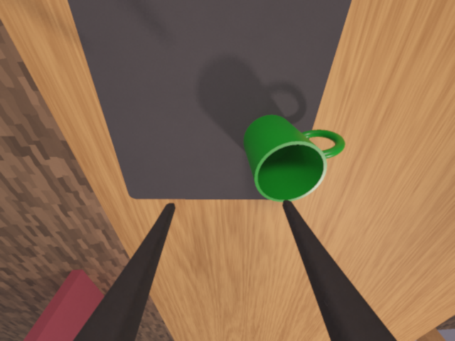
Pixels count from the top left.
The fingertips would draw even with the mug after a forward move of 0.121 metres.
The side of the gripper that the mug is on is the right.
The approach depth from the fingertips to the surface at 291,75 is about 0.152 metres.
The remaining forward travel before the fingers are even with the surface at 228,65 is 0.149 metres.
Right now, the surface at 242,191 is 0.183 metres from the gripper tips.
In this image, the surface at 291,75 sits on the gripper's right.
